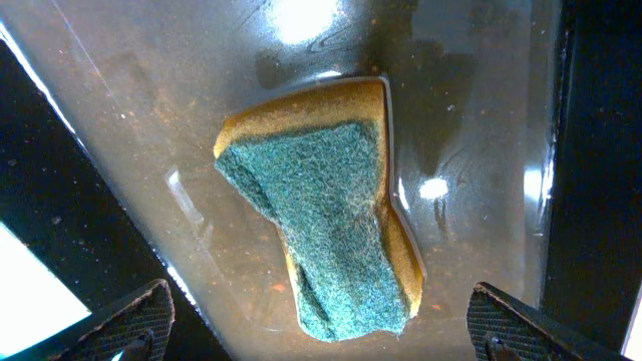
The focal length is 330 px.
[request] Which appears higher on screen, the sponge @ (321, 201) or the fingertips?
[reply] In the photo, the sponge @ (321, 201) appears higher than the fingertips.
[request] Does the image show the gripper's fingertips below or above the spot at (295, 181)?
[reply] In the image, the gripper's fingertips are below the spot at (295, 181).
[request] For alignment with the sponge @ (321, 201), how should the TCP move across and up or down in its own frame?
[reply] Go 0.1 centimetres to the right and 2.4 centimetres up.
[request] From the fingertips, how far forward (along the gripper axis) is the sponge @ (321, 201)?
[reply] I'd say 1.5 centimetres.
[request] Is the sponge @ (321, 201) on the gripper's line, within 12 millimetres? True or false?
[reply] False.
